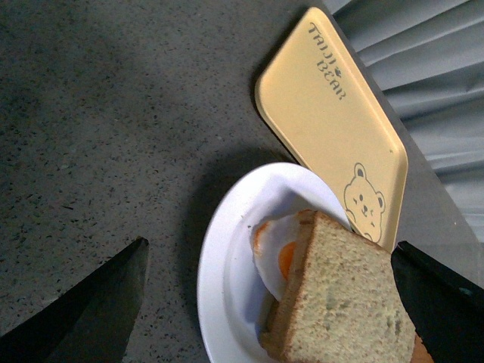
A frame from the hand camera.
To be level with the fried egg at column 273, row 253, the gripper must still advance 4.6 in.
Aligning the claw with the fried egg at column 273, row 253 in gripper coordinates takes 0.7 in right and 4.3 in down.
